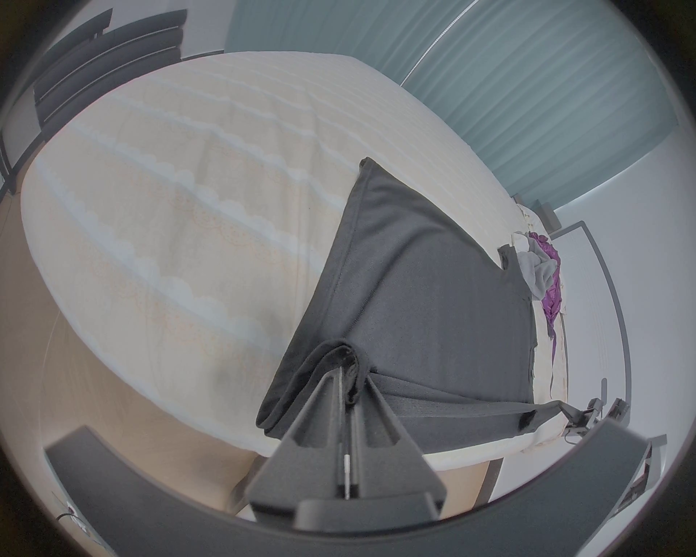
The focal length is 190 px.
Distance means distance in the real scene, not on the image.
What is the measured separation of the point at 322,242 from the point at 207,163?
0.450 feet

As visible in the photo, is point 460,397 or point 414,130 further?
point 414,130

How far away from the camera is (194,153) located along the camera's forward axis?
130mm

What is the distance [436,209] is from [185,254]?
325mm

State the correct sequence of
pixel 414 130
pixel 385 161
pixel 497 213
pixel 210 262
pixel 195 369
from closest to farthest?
pixel 195 369 < pixel 210 262 < pixel 385 161 < pixel 414 130 < pixel 497 213

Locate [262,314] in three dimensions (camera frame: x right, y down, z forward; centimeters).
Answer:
(-5.9, 2.6, 12.5)

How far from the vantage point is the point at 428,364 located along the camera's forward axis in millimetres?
170

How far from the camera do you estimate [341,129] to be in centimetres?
25.4

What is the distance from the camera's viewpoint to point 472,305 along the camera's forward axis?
247 millimetres

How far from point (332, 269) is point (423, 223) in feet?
0.532

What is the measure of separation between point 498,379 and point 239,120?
518mm

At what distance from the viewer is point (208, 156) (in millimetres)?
137

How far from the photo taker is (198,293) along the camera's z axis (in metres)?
0.107

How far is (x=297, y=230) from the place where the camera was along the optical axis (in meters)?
0.159

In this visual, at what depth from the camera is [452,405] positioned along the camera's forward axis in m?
0.167

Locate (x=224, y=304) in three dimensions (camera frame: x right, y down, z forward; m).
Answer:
(-0.084, 0.017, 0.115)

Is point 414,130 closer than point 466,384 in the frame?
No

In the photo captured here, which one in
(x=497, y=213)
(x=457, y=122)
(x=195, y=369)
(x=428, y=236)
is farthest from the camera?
(x=457, y=122)

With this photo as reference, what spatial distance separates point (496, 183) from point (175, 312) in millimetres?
1376

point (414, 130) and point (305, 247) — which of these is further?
point (414, 130)

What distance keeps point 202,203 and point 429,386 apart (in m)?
0.262

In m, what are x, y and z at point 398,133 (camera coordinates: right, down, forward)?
(0.120, -0.338, 0.364)

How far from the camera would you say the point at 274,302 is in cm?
13.2
